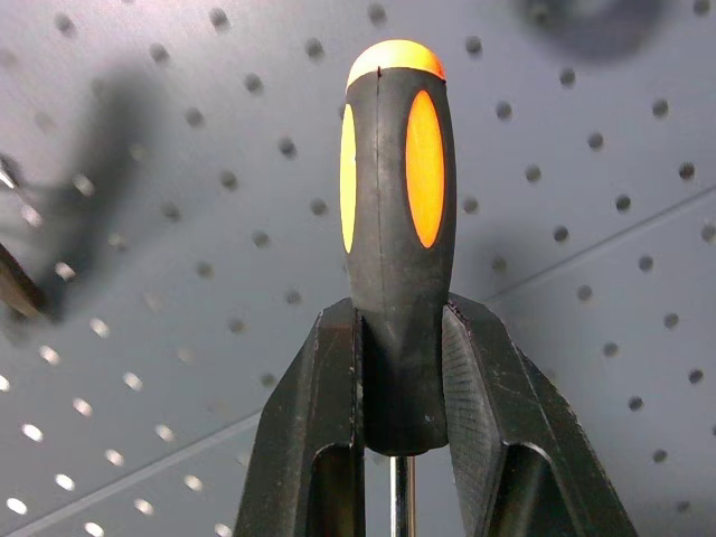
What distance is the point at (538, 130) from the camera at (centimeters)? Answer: 17.3 cm
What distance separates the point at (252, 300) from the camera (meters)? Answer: 0.185 m
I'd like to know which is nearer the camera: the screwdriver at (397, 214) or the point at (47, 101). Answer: the screwdriver at (397, 214)
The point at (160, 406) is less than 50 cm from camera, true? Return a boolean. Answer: true
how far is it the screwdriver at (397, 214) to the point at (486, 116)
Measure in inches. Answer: 4.4 in
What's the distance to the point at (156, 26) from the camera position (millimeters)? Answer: 164 mm
